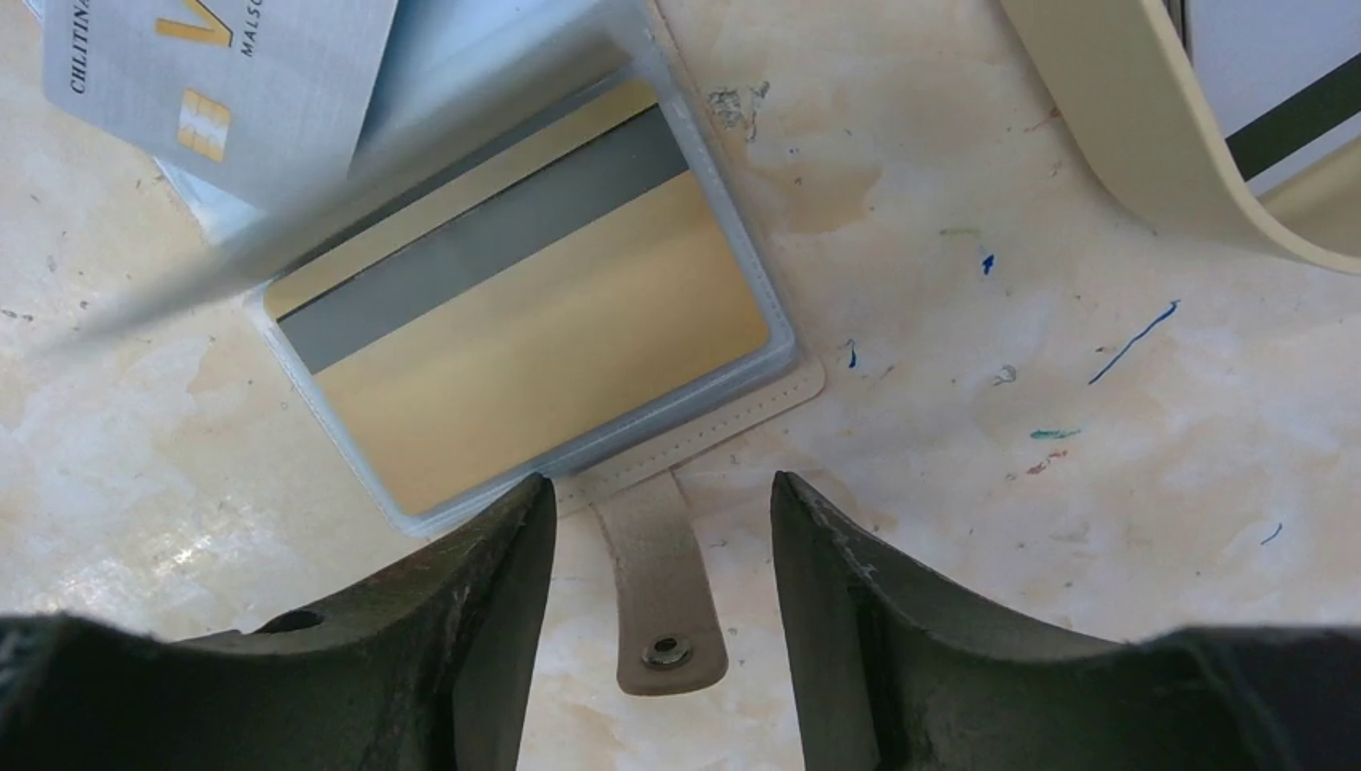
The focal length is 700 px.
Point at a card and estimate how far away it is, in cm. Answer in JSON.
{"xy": [223, 81], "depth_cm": 12.4}
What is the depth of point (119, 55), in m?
0.12
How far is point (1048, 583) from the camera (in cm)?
17.3
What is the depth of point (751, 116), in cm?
13.6
